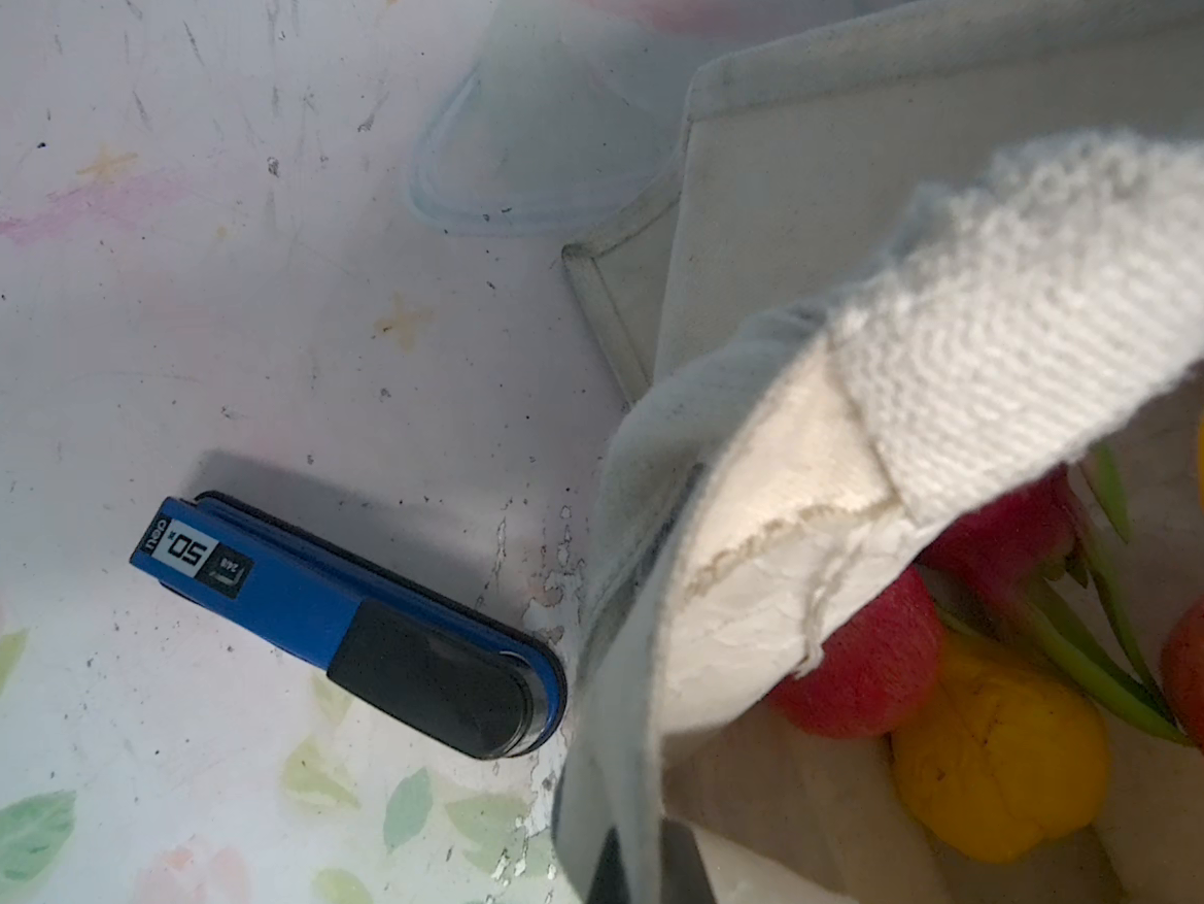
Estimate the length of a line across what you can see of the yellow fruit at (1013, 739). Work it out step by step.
Physical size ≈ 5.3 cm
Edges: (953, 847), (1050, 674)
Apparent size = √((1050 - 953)² + (847 - 674)²) = 198 px
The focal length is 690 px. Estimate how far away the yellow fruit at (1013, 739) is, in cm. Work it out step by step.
Distance from the camera = focal length × physical size / apparent size = 690 × 5.3 / 198 = 18.5 cm
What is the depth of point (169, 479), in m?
0.266
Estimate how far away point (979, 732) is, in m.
0.196
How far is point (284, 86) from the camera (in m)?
0.299
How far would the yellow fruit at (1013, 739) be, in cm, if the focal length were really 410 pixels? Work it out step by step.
Distance from the camera = focal length × physical size / apparent size = 410 × 5.3 / 198 = 11.0 cm
